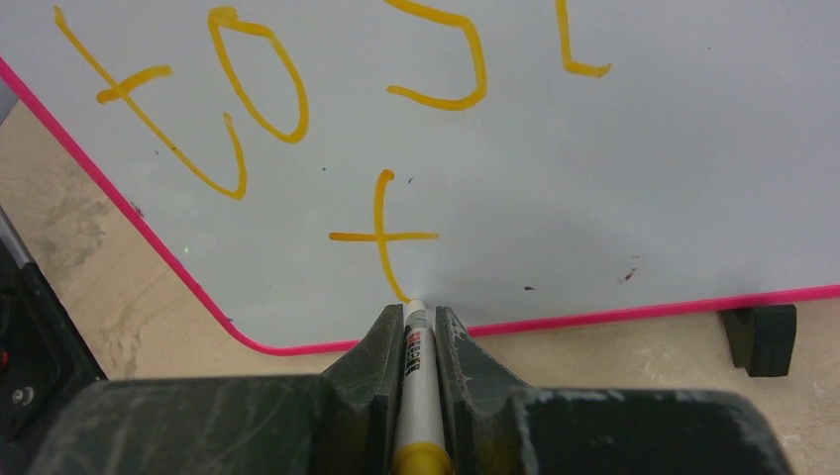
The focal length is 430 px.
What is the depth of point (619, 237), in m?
0.158
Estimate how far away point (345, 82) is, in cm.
13.8
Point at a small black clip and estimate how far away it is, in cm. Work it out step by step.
Position in the image: (758, 339)
Endpoints: (729, 345), (794, 339)
Apparent span = √((794 - 729)² + (345 - 339)²) = 65 px
Actual span ≈ 2.4 cm
Depth = focal length × actual span / apparent span = 430 × 2.4 / 65 = 15.9 cm
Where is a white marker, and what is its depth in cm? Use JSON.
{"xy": [418, 375], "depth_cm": 9.9}
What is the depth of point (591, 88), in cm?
12.8
